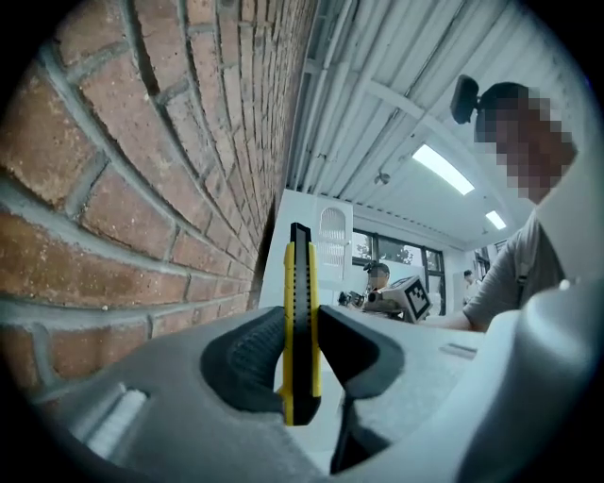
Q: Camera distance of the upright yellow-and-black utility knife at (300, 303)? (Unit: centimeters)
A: 10.2 centimeters
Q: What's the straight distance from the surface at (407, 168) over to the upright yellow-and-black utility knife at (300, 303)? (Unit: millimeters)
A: 2358 millimeters
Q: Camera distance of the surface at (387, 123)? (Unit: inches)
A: 46.0 inches
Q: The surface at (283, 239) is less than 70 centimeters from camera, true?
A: no
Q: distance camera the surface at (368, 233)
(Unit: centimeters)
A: 286.9 centimeters
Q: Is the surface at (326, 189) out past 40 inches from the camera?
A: yes
